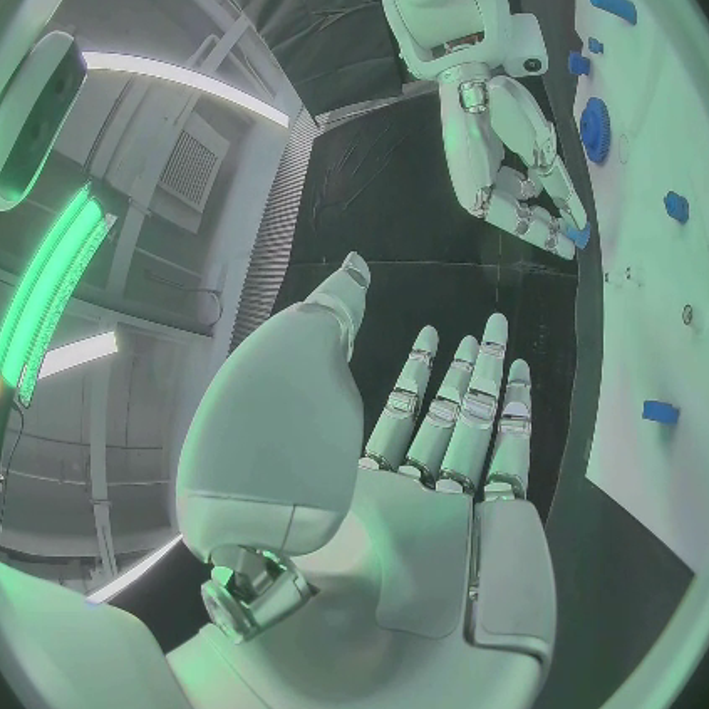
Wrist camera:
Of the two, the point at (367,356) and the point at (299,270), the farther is the point at (299,270).
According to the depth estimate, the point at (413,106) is 84 cm from the camera.
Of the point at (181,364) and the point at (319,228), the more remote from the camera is the point at (181,364).
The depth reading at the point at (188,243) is 156 cm.
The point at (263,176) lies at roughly 150 cm from the camera.
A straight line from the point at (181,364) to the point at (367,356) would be 168 cm long.
